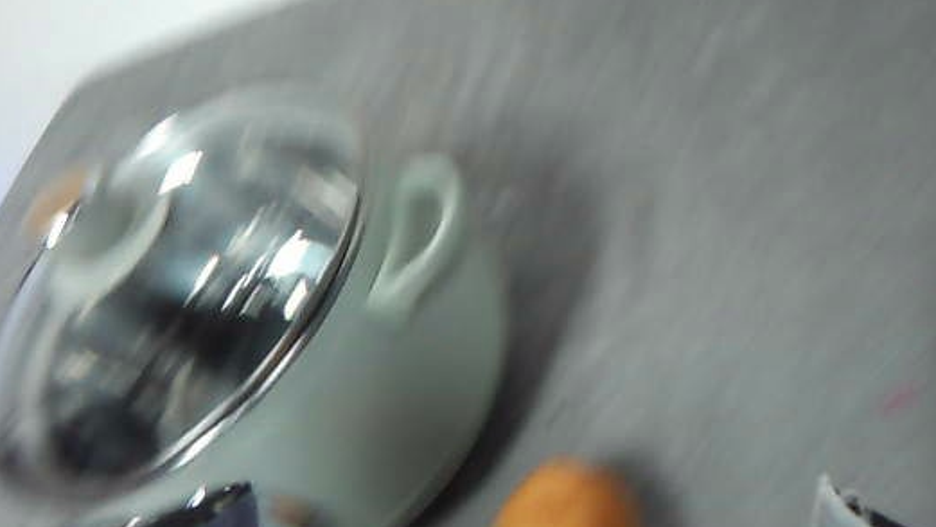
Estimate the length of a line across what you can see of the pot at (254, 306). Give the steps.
True span ≈ 25.7 cm
Edge pixels: (27, 272), (492, 396)
Span in pixels = √((492 - 27)² + (396 - 272)²) = 481 px
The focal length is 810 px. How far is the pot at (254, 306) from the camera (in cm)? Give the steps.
Distance from the camera = focal length · true span / span in pixels = 810 · 25.7 / 481 = 43.3 cm
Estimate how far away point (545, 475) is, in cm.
34.2
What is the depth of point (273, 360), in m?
0.313
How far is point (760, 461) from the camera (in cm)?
35.0
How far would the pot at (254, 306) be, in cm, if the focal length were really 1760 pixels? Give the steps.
Distance from the camera = focal length · true span / span in pixels = 1760 · 25.7 / 481 = 94.0 cm
